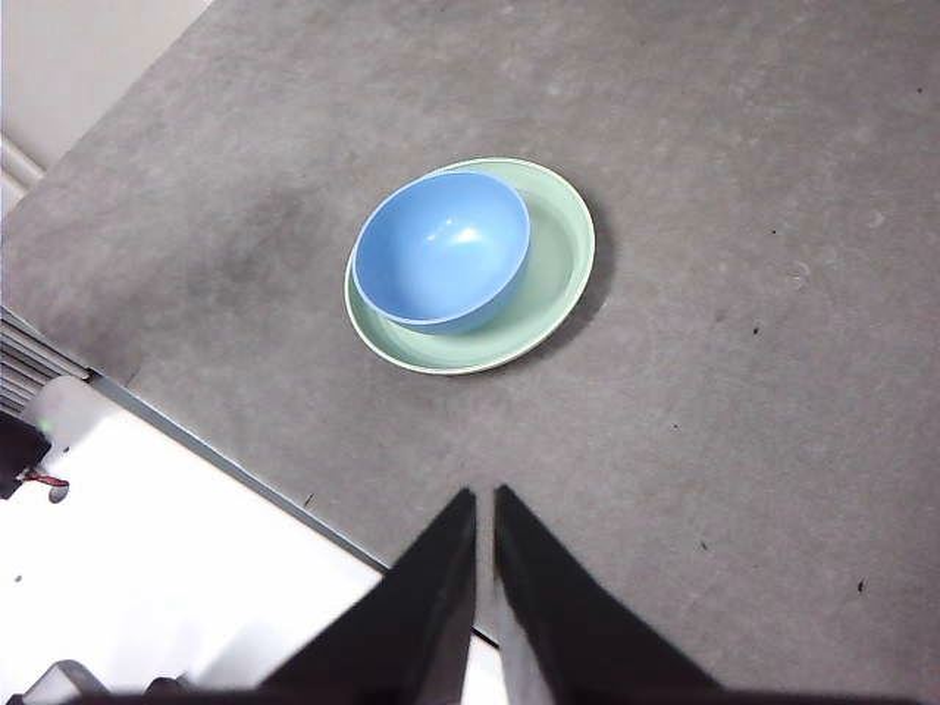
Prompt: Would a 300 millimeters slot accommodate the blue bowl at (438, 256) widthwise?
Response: yes

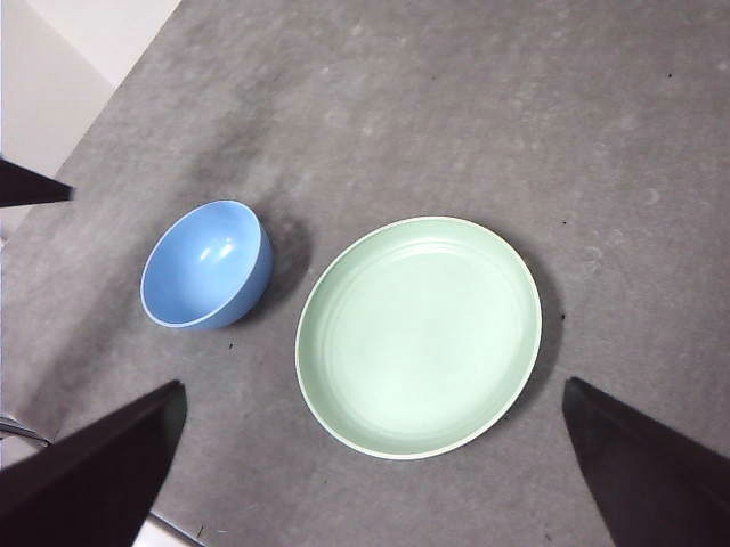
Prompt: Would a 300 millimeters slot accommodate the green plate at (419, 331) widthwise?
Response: yes

